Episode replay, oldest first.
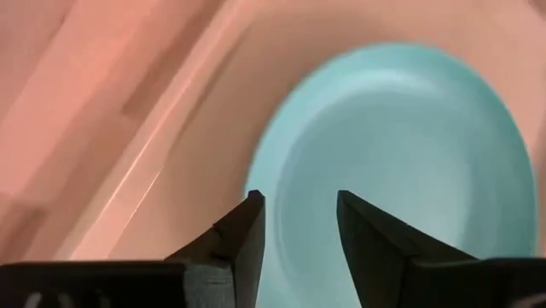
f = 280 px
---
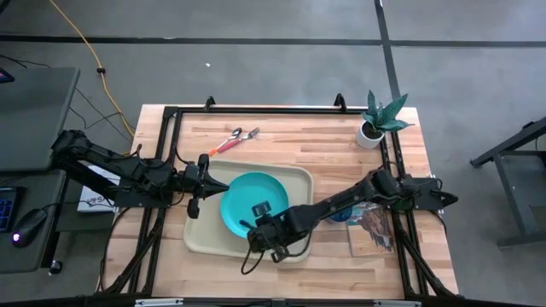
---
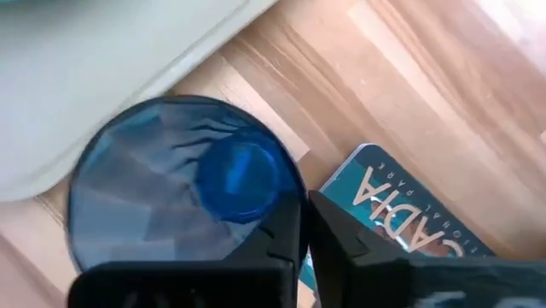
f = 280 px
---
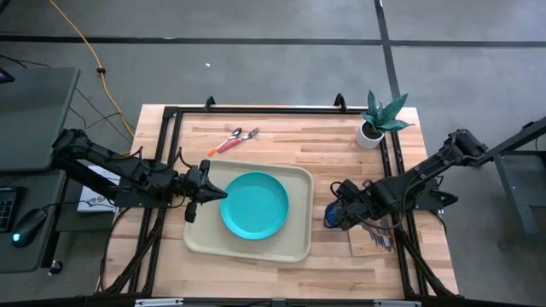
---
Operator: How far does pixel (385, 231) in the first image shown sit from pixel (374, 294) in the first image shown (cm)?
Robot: 1.8
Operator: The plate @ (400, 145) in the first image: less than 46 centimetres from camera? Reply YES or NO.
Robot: YES
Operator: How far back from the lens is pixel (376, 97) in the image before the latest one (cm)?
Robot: 20.8
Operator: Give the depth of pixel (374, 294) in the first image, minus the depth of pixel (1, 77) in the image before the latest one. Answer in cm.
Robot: -13.3
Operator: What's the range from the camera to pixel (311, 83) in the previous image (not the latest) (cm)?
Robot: 20.7
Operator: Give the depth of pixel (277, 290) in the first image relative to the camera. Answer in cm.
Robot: 18.9
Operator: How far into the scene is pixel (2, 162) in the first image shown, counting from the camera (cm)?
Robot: 15.7
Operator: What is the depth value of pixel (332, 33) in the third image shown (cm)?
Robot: 20.6
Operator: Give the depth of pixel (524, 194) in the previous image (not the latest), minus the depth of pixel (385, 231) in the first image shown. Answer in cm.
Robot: 13.9
